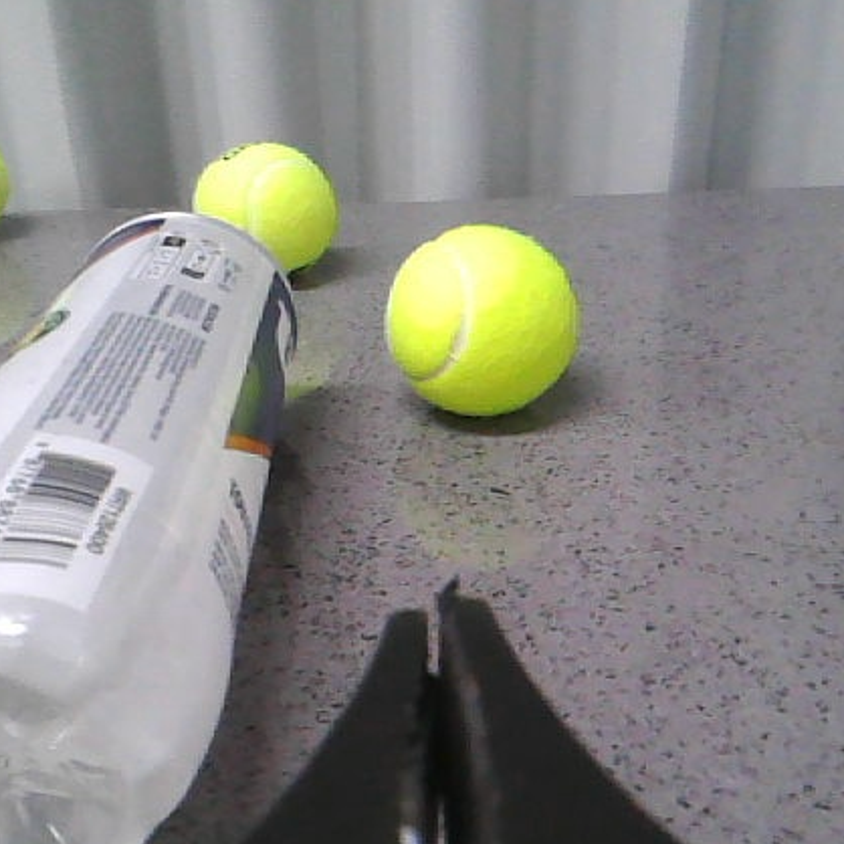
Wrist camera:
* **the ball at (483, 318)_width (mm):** 67
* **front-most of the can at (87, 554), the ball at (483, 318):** can
